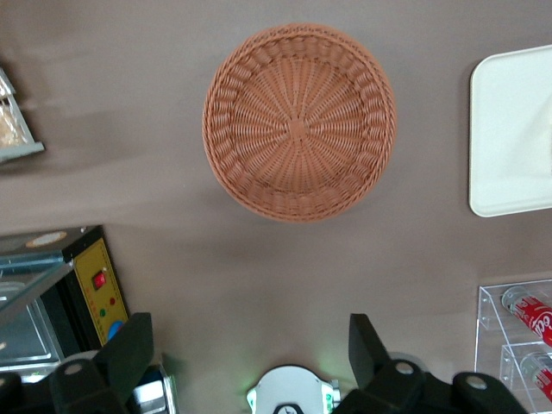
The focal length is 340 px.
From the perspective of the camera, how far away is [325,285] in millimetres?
652

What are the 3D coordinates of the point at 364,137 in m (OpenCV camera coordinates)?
(0.139, -0.120, 0.541)

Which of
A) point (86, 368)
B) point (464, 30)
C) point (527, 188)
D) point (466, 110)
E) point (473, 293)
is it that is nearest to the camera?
point (86, 368)

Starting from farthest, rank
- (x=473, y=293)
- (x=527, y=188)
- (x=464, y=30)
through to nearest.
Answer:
1. (x=473, y=293)
2. (x=527, y=188)
3. (x=464, y=30)

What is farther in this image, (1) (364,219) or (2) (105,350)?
(1) (364,219)

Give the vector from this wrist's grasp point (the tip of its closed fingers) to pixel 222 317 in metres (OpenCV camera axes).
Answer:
(-0.102, 0.164, 0.517)

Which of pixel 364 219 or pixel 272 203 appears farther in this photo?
pixel 364 219

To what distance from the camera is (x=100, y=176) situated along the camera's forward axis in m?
0.59

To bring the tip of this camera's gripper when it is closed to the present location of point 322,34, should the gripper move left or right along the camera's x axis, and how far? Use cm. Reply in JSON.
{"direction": "right", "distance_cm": 7.2}

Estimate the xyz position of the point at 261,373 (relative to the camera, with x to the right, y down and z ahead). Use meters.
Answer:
(-0.036, 0.354, 0.726)

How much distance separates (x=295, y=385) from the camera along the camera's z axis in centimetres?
66.0

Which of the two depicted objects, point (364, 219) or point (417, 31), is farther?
point (364, 219)

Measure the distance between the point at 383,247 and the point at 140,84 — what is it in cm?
50.8

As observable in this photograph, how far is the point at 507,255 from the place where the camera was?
2.044 ft

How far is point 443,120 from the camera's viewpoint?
0.55 metres

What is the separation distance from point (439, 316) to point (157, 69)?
0.69 m

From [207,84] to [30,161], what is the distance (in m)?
0.35

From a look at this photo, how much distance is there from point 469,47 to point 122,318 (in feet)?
2.50

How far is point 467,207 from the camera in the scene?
595 millimetres

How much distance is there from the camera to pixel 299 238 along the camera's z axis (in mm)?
621

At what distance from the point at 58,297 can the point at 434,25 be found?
27.71 inches

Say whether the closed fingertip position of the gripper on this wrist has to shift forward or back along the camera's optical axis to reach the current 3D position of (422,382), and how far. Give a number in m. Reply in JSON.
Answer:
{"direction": "back", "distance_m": 0.064}

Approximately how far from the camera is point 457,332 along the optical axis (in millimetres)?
680

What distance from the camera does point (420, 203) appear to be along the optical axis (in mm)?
595

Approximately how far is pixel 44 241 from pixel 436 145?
26.74 inches

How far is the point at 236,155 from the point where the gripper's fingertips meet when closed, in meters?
0.42

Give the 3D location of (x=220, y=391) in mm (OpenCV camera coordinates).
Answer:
(-129, 400, 741)
